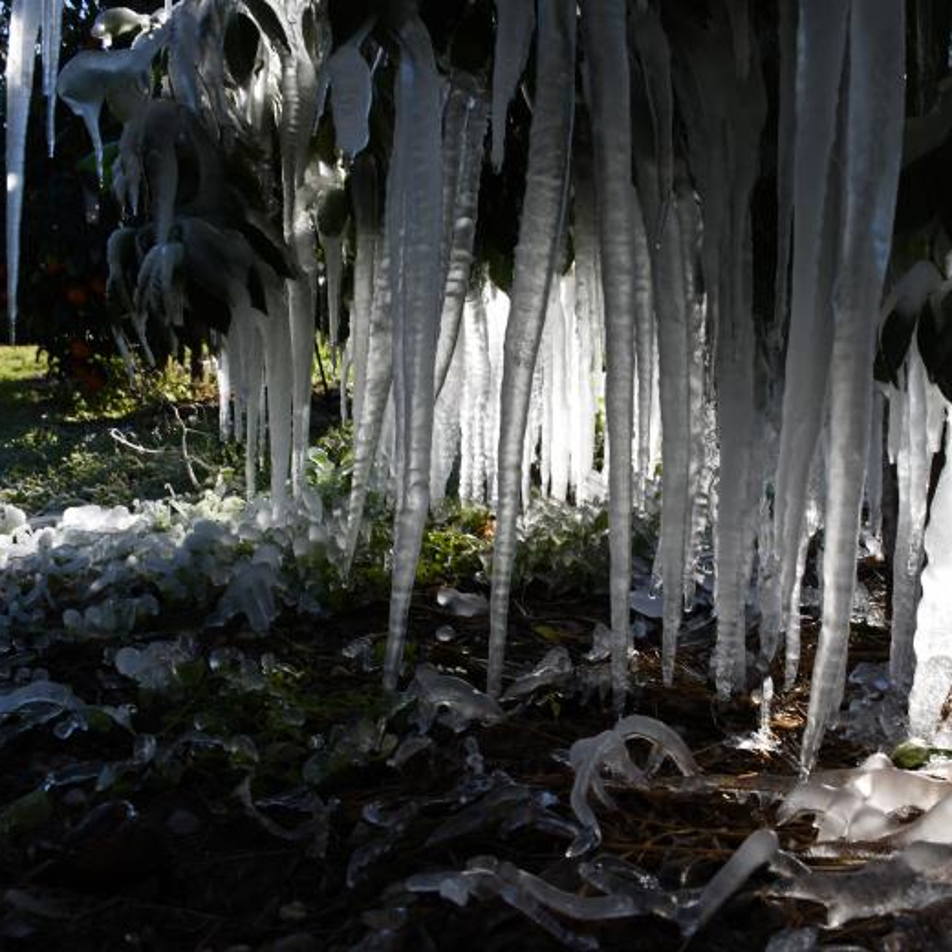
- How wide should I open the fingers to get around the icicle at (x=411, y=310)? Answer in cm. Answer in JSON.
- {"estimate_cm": 3.0}
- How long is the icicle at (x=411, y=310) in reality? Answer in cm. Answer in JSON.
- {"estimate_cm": 46.4}
